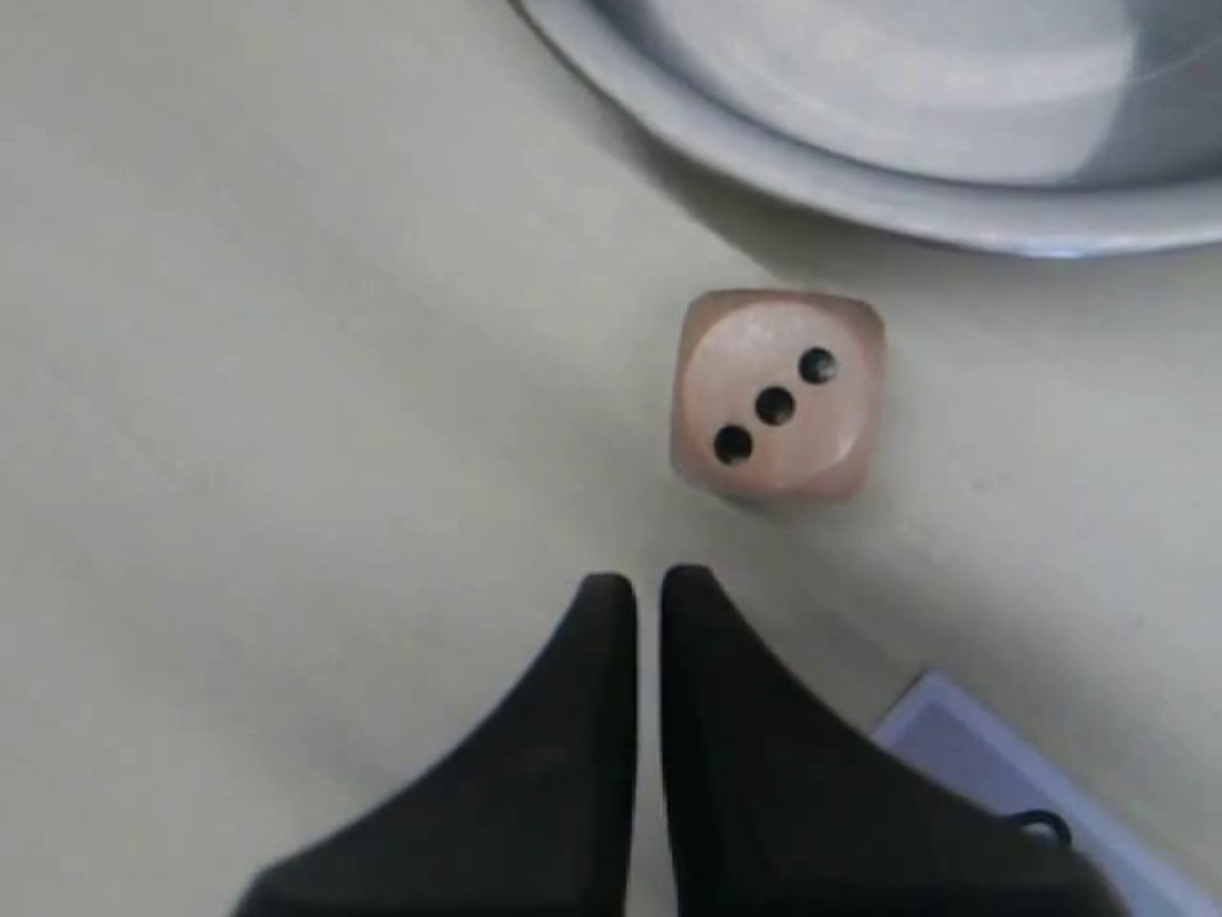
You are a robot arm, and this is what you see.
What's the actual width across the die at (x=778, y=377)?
2.9 centimeters.
